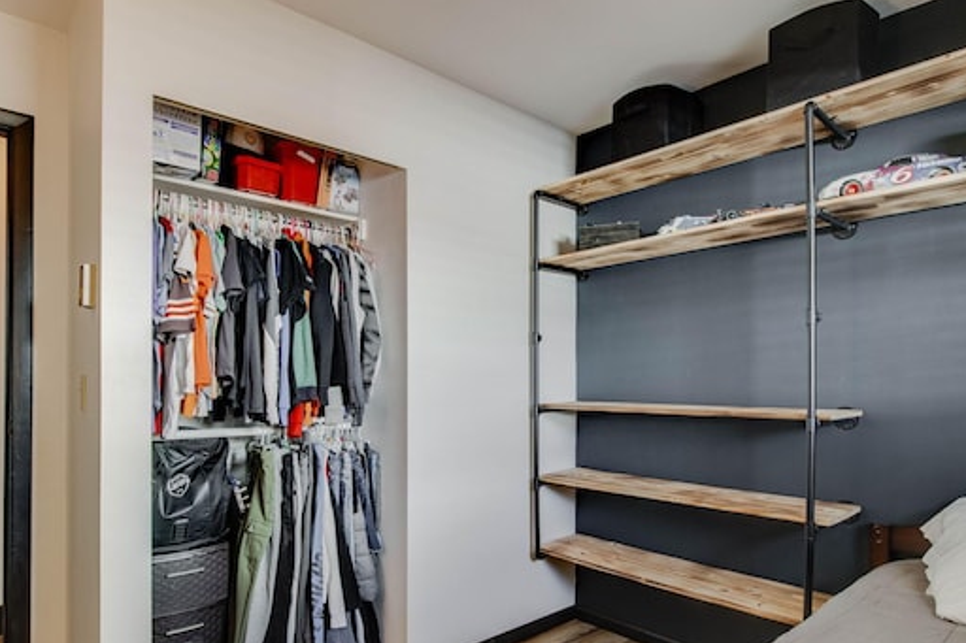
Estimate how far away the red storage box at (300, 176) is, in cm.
243.9
